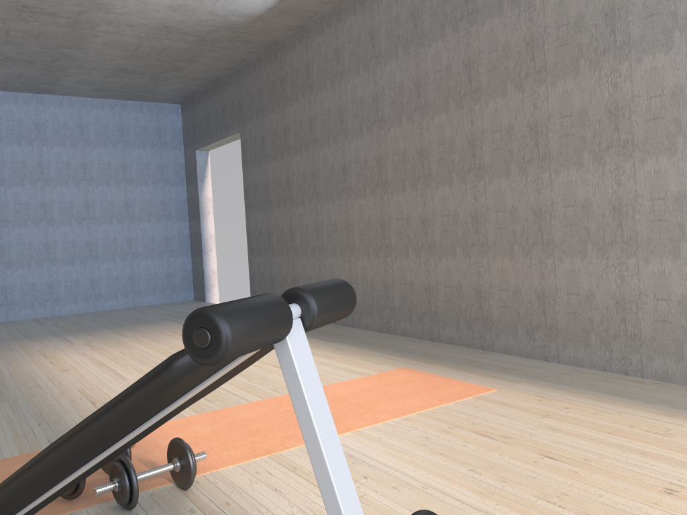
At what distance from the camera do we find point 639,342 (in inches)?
121

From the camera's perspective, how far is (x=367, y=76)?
4794mm

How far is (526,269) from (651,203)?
849 millimetres

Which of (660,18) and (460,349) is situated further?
(460,349)

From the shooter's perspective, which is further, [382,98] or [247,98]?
[247,98]

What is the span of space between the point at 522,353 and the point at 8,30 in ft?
16.5

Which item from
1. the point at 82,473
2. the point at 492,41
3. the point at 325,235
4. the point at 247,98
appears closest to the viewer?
the point at 82,473

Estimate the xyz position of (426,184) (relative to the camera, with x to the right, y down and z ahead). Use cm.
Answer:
(60, -53, 431)

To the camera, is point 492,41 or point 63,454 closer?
point 63,454

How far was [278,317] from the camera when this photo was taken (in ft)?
2.99

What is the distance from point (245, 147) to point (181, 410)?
5.73m

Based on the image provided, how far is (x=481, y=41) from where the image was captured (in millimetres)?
3788

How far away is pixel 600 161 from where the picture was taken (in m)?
3.18

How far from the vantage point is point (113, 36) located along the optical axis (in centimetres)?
549

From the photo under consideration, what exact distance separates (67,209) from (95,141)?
37.7 inches

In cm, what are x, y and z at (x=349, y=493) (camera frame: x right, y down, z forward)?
(1, 39, 98)

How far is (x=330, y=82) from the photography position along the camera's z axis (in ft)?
17.2

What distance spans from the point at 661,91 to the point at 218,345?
2849mm

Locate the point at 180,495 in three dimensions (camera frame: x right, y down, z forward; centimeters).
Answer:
(-54, 79, 197)

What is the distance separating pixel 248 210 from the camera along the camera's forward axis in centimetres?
679

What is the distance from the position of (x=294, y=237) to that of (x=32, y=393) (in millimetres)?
2988

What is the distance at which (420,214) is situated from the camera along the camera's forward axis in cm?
439

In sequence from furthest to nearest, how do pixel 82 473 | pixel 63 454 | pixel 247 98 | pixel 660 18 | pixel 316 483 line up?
pixel 247 98, pixel 660 18, pixel 316 483, pixel 82 473, pixel 63 454
